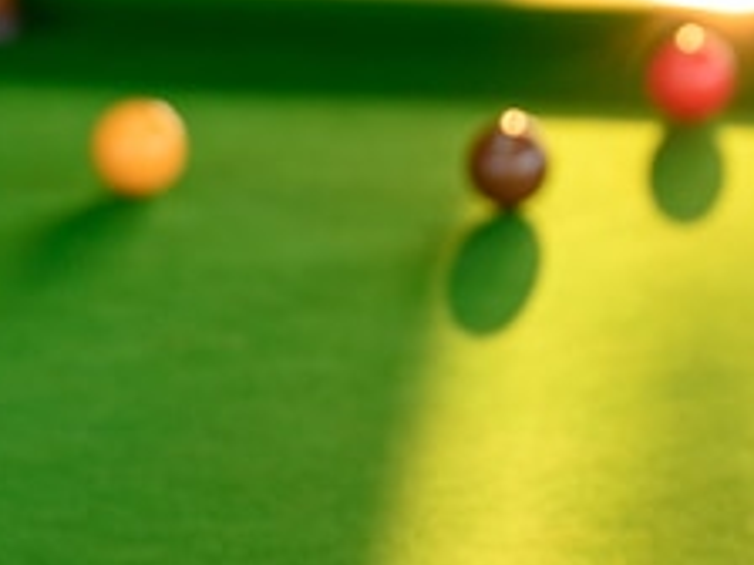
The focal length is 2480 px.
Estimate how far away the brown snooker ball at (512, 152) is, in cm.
246.9
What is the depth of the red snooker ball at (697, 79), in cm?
268.3
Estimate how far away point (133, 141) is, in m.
2.60
